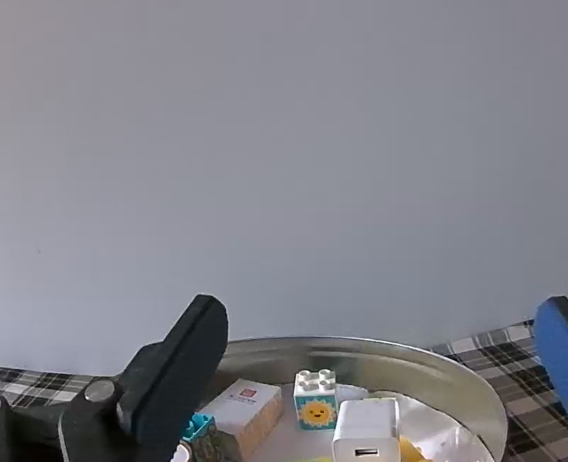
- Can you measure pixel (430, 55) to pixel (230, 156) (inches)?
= 9
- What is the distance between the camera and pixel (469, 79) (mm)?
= 404
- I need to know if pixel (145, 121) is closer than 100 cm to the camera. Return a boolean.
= True
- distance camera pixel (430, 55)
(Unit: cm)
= 40
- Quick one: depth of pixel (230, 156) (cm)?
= 41
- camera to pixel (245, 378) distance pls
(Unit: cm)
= 36
